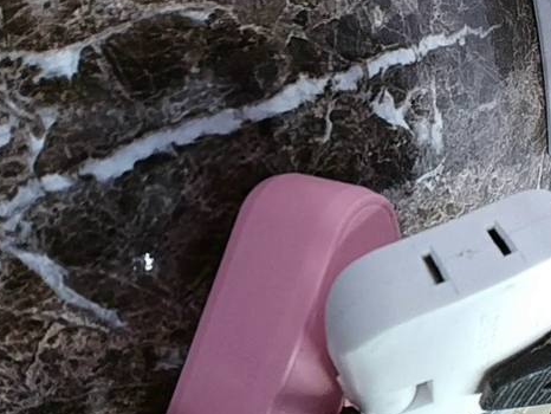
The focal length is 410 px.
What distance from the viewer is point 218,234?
0.10 metres

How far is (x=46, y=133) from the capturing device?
73mm

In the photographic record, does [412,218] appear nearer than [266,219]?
No

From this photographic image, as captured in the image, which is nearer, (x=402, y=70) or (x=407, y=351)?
(x=407, y=351)

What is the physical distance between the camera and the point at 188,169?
9.3 cm

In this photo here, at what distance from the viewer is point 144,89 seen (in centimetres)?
8.2

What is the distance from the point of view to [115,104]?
8.0 centimetres

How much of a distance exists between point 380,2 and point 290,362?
0.339 feet

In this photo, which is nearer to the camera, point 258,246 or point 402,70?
point 258,246

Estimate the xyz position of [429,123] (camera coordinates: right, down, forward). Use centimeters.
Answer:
(5.6, -3.0, 13.8)

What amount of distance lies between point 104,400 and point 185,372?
0.103 ft

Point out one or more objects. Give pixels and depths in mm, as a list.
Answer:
- pink socket (271, 344): 79 mm
- white plug adapter (460, 308): 58 mm

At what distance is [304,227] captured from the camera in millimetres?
84

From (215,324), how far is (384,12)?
0.10 m

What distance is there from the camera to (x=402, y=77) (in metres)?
0.12

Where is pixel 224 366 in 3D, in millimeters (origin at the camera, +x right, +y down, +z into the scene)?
(-11, 34, 83)

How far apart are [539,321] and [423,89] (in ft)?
0.30

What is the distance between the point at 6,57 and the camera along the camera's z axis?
2.52 inches
